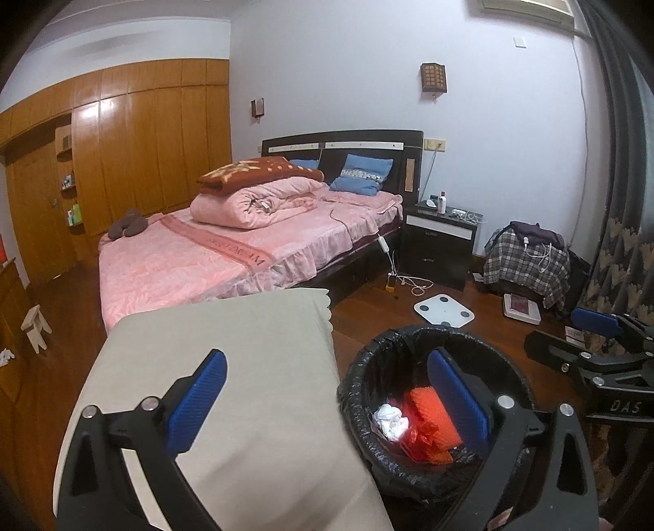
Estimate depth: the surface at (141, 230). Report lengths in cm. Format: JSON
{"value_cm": 144.9}
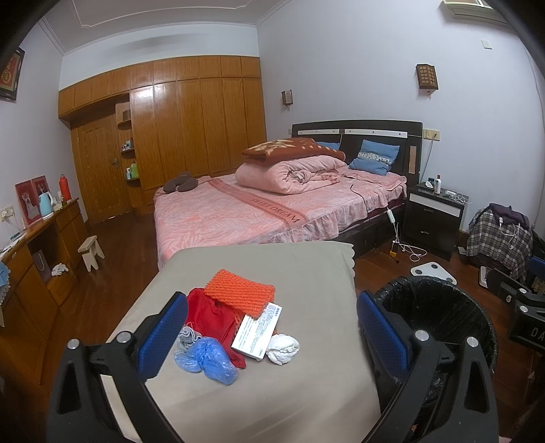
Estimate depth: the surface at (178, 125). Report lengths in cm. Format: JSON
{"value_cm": 267.9}
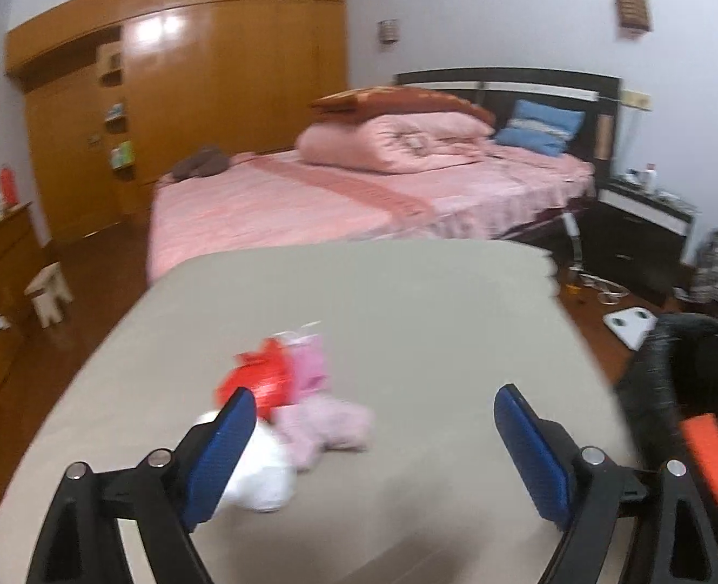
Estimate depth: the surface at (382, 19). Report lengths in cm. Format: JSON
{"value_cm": 231.0}
